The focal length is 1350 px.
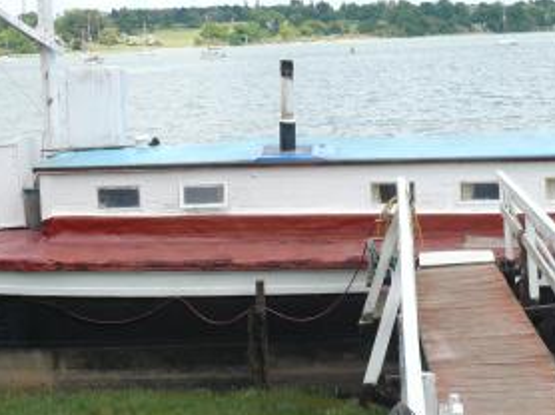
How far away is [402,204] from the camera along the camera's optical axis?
13407mm

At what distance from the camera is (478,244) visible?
17354 mm

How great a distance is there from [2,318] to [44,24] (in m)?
4.85

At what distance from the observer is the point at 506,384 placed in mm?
10422

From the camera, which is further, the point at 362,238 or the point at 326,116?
the point at 326,116

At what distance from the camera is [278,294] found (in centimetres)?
1717

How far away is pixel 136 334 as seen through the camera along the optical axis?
17542 mm

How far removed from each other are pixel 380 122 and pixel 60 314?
48755 millimetres

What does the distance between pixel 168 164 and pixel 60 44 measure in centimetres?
320

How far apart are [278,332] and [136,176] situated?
3141 millimetres

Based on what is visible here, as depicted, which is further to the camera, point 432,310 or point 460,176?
point 460,176

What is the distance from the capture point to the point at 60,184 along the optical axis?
18.9 m

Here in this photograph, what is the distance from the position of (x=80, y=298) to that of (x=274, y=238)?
2.66 m

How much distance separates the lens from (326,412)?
51.1ft

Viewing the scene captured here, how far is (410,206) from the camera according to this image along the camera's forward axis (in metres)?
14.6

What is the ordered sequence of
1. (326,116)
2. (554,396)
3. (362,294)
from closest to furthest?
(554,396), (362,294), (326,116)

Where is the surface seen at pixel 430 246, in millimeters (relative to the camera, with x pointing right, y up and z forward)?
(1988, -505, 17460)

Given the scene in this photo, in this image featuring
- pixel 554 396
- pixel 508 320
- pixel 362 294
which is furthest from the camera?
pixel 362 294

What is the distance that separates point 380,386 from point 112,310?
222 inches

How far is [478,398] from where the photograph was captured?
33.0 ft

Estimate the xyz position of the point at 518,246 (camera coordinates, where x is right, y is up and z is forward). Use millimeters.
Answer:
(2845, -457, 15792)

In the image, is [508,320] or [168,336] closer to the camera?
[508,320]

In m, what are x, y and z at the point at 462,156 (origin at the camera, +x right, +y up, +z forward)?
(2.49, 0.69, 18.11)
